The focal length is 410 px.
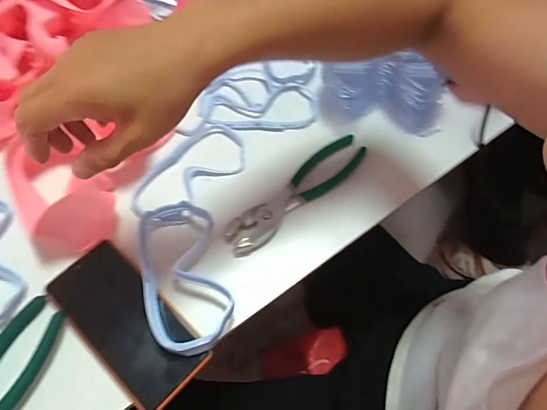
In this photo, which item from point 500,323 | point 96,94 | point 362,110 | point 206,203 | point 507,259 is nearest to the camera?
point 96,94

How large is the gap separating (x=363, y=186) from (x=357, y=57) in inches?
7.26

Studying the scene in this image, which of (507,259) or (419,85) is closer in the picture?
(419,85)

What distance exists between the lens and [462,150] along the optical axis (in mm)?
502

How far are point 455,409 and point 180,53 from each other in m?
0.294

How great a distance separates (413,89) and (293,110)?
0.482ft

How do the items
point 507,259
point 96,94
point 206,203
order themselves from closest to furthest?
point 96,94, point 206,203, point 507,259

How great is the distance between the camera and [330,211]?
45.9 cm

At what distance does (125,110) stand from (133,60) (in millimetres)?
29

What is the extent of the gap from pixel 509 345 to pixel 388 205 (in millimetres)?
223

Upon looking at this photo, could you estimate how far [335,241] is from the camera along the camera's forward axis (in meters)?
0.443

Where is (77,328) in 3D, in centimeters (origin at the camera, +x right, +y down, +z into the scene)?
(-18.5, 11.7, 38.4)

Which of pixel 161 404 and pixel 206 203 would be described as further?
pixel 206 203

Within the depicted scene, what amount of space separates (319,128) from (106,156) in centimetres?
30.6

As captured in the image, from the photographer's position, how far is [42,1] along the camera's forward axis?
1.589ft

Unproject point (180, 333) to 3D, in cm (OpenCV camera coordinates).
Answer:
(-8.8, 12.2, 38.6)

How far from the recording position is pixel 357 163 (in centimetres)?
48.9

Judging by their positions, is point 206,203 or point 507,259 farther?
point 507,259

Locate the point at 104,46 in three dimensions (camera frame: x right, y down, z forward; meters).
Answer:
(-0.098, -0.093, 0.238)

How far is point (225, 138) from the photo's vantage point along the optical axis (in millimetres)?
498

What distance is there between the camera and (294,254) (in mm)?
434

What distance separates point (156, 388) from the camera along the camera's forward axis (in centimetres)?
36.7

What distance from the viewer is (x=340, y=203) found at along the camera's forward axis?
46.5 centimetres
